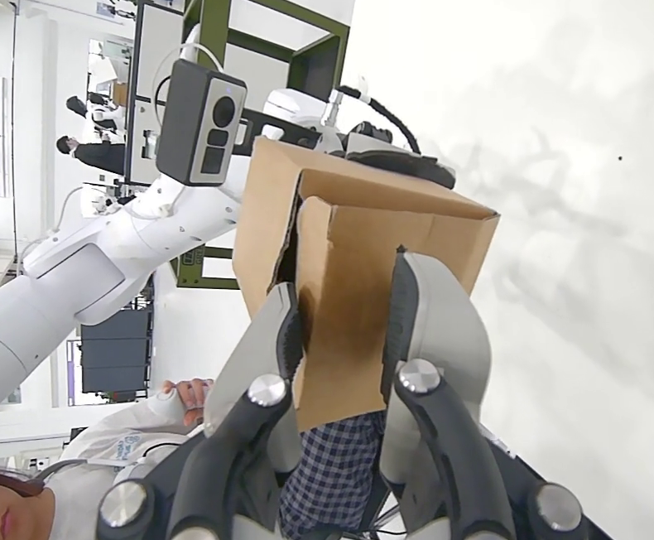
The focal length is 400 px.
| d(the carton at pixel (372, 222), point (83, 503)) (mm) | 741 |
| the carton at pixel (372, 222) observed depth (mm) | 124 |
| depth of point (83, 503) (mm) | 615 |
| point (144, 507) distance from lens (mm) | 69 |
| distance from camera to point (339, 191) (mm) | 134 |
